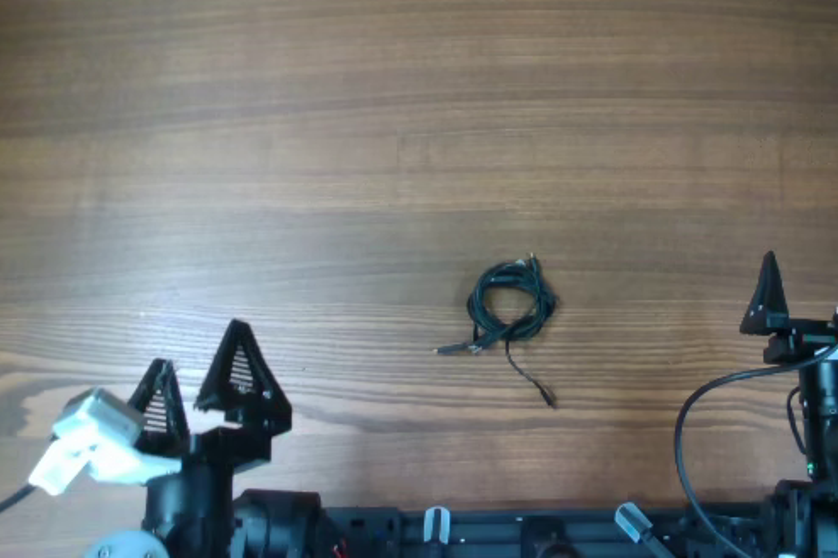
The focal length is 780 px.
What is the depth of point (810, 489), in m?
0.649
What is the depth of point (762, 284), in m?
0.737
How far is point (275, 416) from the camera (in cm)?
54.5
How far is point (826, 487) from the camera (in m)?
0.637
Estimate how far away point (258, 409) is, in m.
0.535
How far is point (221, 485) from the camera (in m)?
0.537
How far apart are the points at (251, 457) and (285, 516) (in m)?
0.169
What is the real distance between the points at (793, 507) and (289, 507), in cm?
43.9
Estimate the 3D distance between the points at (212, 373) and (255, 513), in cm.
22.0
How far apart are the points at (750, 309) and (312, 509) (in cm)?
44.8
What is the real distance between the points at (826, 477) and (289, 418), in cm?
44.7
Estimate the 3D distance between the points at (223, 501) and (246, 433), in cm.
4.7
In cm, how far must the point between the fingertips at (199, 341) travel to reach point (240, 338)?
5.1
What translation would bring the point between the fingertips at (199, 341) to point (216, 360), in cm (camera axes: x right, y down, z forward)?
3.5, 0.6, -5.8
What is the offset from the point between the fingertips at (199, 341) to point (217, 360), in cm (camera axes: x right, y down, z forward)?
3.7, 0.6, -6.0
